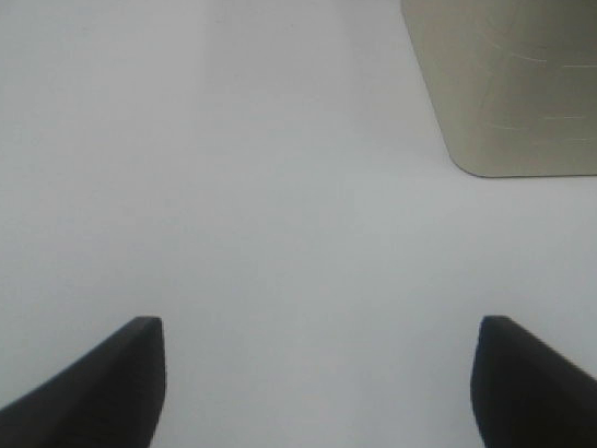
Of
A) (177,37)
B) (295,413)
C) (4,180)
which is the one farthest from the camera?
(177,37)

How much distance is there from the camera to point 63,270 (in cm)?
40.4

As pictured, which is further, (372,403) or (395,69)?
(395,69)

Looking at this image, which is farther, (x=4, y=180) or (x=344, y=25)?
(x=344, y=25)

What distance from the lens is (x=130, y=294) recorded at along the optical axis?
394mm

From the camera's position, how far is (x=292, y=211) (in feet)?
1.462

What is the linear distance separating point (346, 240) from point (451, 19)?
212mm

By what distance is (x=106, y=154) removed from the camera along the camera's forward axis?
47.7cm

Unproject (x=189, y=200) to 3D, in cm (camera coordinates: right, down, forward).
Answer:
(-8.9, -1.9, 45.1)

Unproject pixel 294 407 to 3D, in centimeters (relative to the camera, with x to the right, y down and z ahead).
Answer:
(-0.2, 11.5, 34.7)

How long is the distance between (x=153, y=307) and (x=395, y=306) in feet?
0.559

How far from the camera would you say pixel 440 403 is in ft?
1.137

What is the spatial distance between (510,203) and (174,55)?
36.1cm

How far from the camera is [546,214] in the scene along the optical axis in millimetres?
446

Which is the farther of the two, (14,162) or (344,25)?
(344,25)

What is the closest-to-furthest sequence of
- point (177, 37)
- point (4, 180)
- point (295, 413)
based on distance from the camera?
point (295, 413), point (4, 180), point (177, 37)

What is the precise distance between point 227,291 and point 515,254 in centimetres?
22.2

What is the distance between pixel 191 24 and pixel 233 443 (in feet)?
1.476

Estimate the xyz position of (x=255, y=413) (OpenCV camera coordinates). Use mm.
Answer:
(-27, 118, 344)

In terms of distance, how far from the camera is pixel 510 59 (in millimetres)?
377

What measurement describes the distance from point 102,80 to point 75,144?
89mm

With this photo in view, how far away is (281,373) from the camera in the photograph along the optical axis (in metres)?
0.361

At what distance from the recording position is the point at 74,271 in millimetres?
403
